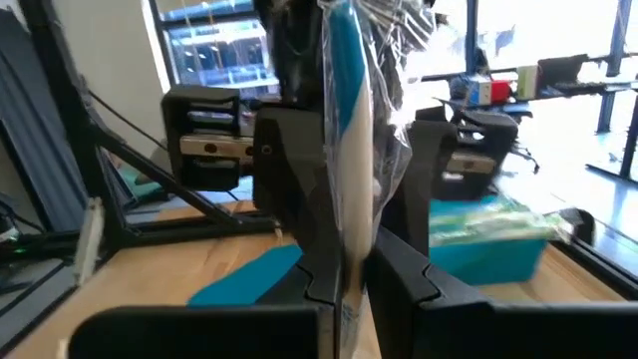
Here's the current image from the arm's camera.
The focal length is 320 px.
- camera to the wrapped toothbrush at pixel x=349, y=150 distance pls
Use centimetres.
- The wrapped toothbrush at pixel x=349, y=150 sits about 8.6 centimetres away.
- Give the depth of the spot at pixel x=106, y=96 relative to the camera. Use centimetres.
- Roughly 309.3 centimetres.
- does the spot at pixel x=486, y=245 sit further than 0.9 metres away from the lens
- No.
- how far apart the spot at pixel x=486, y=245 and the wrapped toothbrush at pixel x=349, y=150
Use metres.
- Looks like 0.364 metres.
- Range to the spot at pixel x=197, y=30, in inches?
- 126.0 inches.
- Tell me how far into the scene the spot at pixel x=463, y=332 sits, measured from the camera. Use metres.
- Looks like 0.042 metres.
